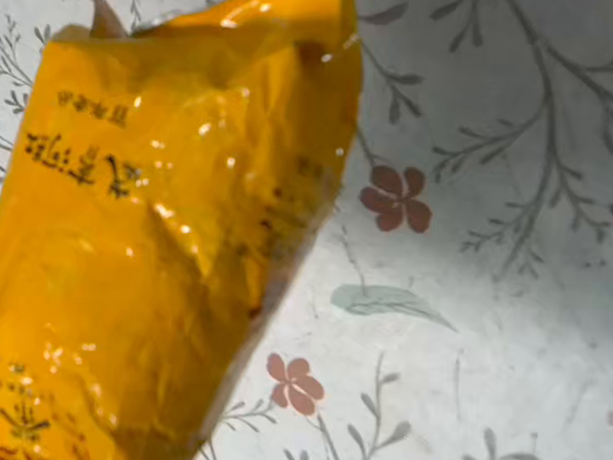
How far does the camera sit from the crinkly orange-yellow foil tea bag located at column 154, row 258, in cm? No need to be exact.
That's 8 centimeters.
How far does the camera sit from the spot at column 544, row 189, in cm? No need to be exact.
That's 17 centimeters.
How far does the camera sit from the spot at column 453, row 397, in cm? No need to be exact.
That's 18 centimeters.
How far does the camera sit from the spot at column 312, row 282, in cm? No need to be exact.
That's 19 centimeters.
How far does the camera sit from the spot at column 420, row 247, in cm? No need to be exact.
That's 18 centimeters.
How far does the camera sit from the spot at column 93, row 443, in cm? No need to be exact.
That's 7 centimeters.
